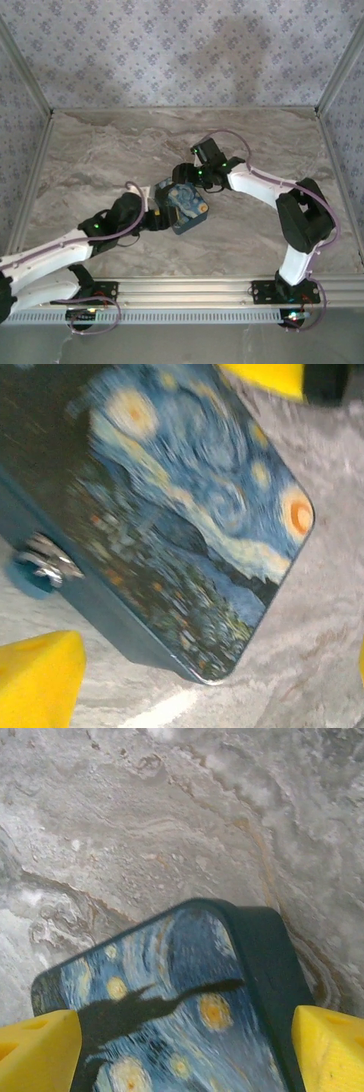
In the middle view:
left/right distance from the fingertips to the blue swirl-painted lid at pixel (x=188, y=489) Answer: Probably 1.3 cm to the left.
Would the hand remain short of the blue swirl-painted lid at pixel (x=188, y=489) following a 3.5 cm forward move along its axis? (yes/no) Answer: Yes.
quick one: wrist camera frame, up or down for the fingers to point at the blue swirl-painted lid at pixel (x=188, y=489) Answer: Needs to go up.
